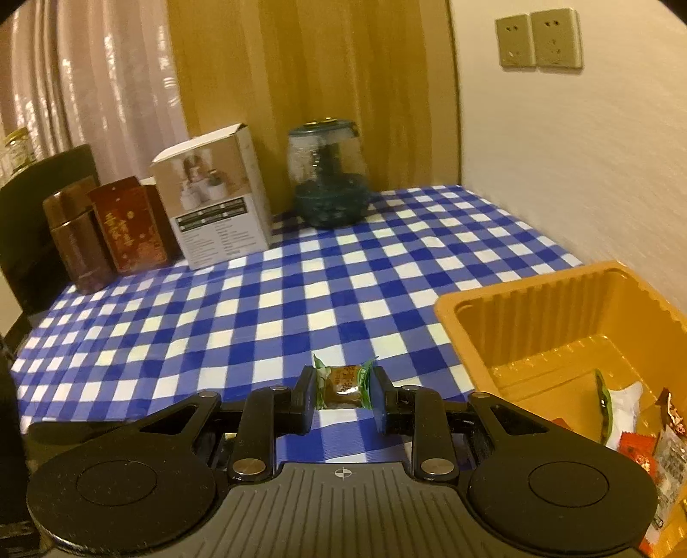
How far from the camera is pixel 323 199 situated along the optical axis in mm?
465

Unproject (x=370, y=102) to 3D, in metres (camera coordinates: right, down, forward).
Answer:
(0.051, -0.352, 0.504)

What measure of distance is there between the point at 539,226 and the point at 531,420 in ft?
1.501

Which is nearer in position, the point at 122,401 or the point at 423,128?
the point at 122,401

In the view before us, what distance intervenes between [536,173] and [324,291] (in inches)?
14.24

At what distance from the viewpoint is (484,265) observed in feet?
1.204

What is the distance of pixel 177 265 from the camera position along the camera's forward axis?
48.5cm

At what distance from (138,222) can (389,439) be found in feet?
1.585

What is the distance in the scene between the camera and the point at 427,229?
0.460 meters

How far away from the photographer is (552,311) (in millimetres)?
227

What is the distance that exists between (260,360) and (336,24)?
54.7cm

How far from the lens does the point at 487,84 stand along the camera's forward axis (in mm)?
424

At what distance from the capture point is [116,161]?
1127mm

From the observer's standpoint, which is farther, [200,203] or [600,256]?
[200,203]

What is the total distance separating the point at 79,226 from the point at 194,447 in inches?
22.05

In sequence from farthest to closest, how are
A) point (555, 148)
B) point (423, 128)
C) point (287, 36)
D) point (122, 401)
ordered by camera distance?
1. point (423, 128)
2. point (287, 36)
3. point (555, 148)
4. point (122, 401)

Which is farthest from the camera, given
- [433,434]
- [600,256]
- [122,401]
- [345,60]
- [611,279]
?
[345,60]

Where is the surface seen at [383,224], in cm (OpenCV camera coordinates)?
(6.5, -11.5, 49.8)

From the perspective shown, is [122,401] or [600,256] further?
[600,256]

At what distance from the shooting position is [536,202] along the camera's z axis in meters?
0.416

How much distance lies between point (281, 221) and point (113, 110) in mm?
1234

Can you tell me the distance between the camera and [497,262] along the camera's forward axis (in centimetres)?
37.0

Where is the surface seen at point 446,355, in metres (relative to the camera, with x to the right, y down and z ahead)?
(0.090, 0.051, 0.264)
